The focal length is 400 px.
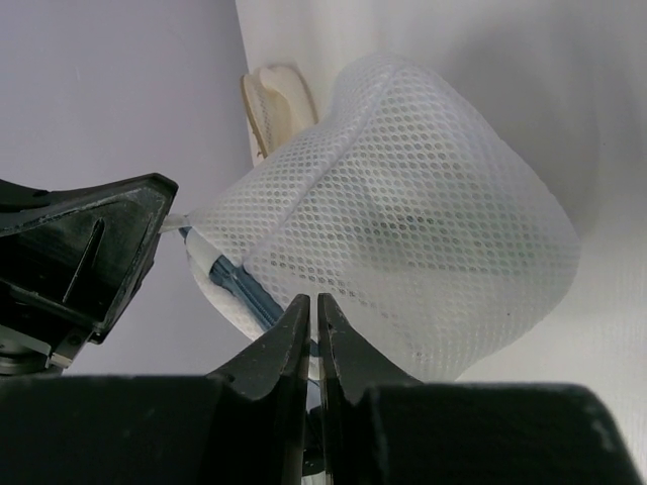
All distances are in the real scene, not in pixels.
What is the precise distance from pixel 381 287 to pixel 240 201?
7.3cm

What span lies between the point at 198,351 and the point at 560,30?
731mm

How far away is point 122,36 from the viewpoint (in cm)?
62.5

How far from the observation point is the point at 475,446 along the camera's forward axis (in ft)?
0.101

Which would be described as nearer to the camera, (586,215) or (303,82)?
(586,215)

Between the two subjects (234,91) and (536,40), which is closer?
(536,40)

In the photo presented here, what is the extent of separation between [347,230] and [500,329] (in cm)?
7.9

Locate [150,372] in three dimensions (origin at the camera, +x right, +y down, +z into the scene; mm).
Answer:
(-318, 232, 722)

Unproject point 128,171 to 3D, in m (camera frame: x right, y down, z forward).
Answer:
(-0.325, -0.125, 0.658)

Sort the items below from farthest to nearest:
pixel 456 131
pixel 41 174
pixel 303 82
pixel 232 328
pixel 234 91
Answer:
1. pixel 232 328
2. pixel 234 91
3. pixel 41 174
4. pixel 303 82
5. pixel 456 131

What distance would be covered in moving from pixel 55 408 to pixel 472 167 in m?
0.162

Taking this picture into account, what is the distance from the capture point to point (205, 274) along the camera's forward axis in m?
0.177

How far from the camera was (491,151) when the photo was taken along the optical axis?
0.164m

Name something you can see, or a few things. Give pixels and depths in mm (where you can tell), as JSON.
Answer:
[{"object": "mesh", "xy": [404, 212]}, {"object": "blue zip strip", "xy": [238, 287], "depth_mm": 169}]

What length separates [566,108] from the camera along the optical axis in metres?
0.193

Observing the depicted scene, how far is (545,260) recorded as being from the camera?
0.164 metres

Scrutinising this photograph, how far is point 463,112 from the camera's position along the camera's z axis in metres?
0.165

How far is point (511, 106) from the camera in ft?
0.727
